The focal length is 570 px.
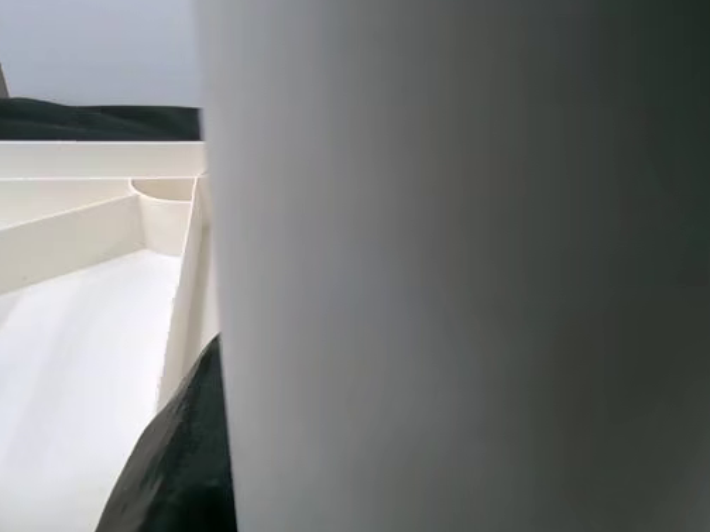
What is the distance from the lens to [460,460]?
61mm

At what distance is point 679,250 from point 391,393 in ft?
0.10

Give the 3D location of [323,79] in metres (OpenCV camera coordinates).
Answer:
(-0.003, -0.018, 0.054)

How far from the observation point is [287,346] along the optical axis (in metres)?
0.06

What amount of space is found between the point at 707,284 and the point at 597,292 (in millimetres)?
11

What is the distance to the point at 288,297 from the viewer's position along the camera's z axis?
6.2 cm

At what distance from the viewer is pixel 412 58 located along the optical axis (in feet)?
0.17

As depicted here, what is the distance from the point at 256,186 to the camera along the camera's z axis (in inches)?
2.42

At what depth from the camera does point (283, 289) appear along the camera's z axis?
0.205ft

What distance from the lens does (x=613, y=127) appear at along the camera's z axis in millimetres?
50

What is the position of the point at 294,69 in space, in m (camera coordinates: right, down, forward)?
(-0.006, -0.019, 0.055)

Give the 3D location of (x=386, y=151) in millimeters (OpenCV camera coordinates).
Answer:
(3, -11, 54)

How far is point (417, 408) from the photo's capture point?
6.0 centimetres

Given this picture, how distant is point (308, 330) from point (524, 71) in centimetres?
3.3

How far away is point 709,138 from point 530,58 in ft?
0.06

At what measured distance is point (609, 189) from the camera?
0.05 meters

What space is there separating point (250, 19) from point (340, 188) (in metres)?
0.02

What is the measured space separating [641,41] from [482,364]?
3.2 centimetres
